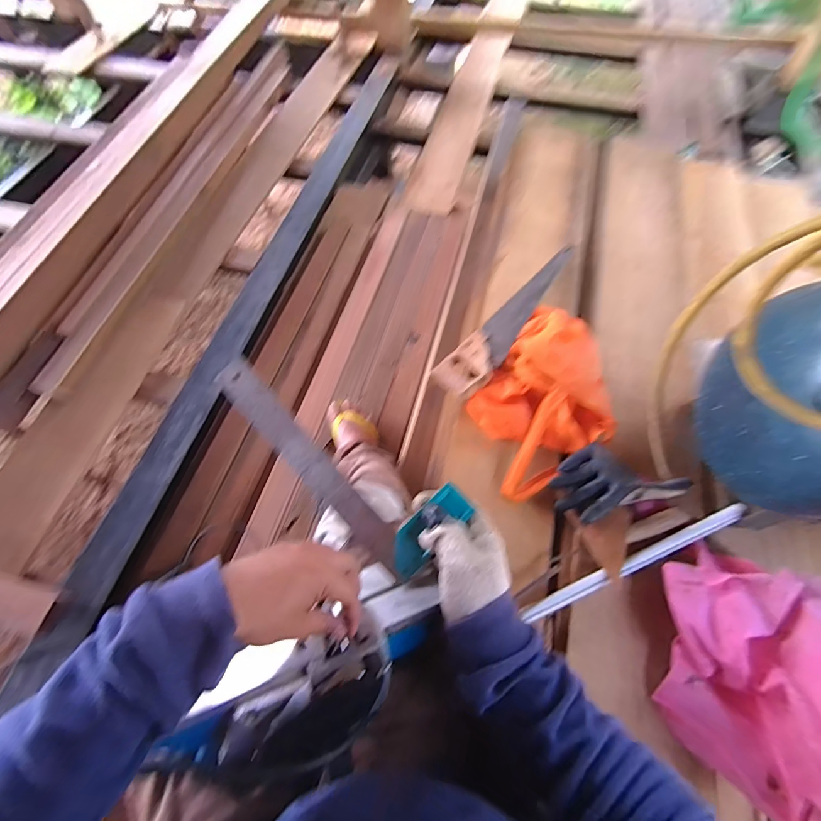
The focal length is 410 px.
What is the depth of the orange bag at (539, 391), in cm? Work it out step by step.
Endpoints: (478, 429), (595, 340)
True size ≈ 25.4 cm
Apparent size = sqrt((595 - 478)^2 + (429 - 340)^2) = 147 px
Distance = focal length * true size / apparent size = 410 * 25.4 / 147 = 70.8 cm
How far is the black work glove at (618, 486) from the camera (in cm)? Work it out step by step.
Endpoints: (575, 513), (689, 479)
True size ≈ 18.2 cm
Apparent size = sqrt((689 - 575)^2 + (513 - 479)^2) = 119 px
Distance = focal length * true size / apparent size = 410 * 18.2 / 119 = 62.7 cm
